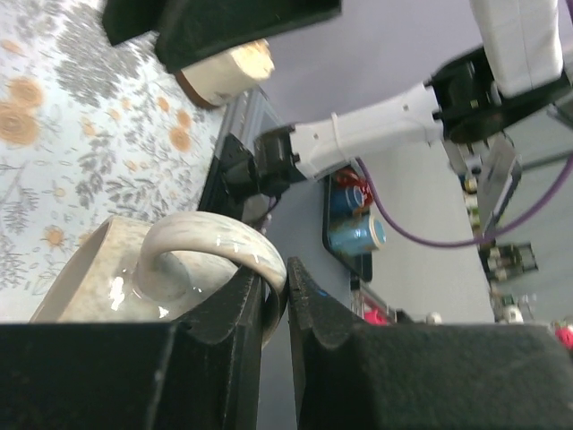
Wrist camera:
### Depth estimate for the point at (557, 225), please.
218.5 centimeters.

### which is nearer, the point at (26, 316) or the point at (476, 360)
The point at (476, 360).

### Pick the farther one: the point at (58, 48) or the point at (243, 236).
The point at (58, 48).

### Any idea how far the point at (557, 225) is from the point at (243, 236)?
272.4 centimeters.

